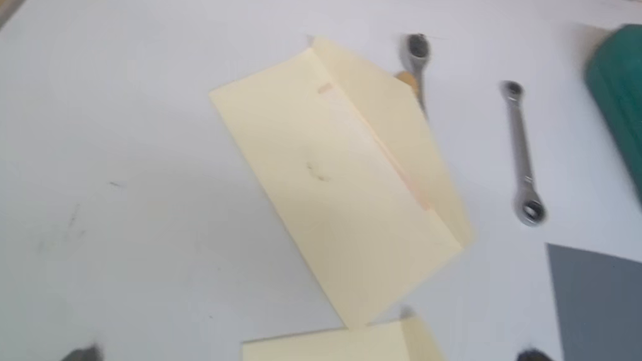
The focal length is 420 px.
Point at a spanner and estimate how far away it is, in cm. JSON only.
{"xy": [529, 207], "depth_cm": 34.9}
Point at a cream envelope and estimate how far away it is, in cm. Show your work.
Position in the image: (327, 123)
Opposite edges: (290, 60), (421, 281)
Apparent span = sqrt((421 - 290)**2 + (281 - 60)**2) = 257 px
Actual span ~ 21.7 cm
Depth = focal length * actual span / apparent span = 420 * 21.7 / 257 = 35.5 cm
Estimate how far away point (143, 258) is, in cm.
30.3
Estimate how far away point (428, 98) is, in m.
0.403
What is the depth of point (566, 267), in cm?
32.8
